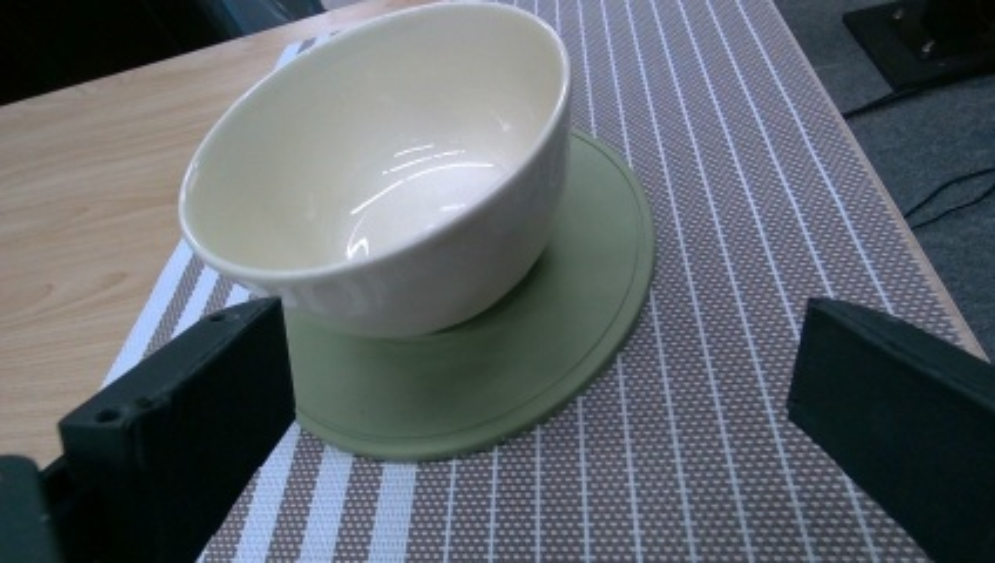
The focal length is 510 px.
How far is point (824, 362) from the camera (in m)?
0.077
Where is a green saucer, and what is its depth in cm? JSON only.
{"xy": [552, 341], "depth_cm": 16.3}
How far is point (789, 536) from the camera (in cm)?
12.0
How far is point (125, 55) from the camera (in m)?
1.203
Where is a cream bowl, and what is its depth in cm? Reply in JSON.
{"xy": [383, 165], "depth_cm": 20.9}
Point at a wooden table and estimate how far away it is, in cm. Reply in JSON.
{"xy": [83, 177], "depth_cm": 34.1}
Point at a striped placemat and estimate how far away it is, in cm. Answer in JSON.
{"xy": [705, 177], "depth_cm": 19.1}
